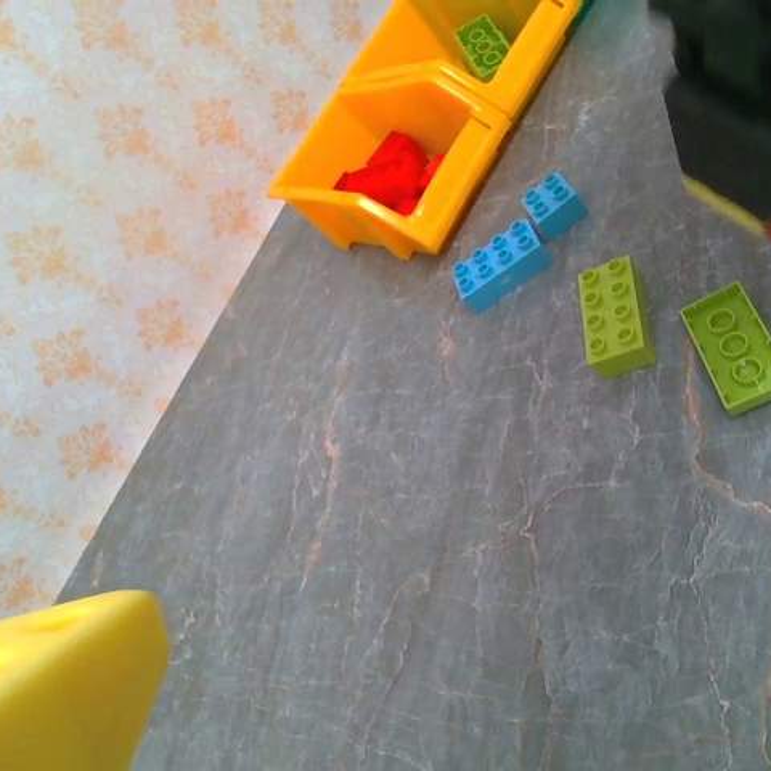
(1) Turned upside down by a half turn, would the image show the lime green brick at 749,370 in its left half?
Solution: yes
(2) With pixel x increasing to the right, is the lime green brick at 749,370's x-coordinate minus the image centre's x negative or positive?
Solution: positive
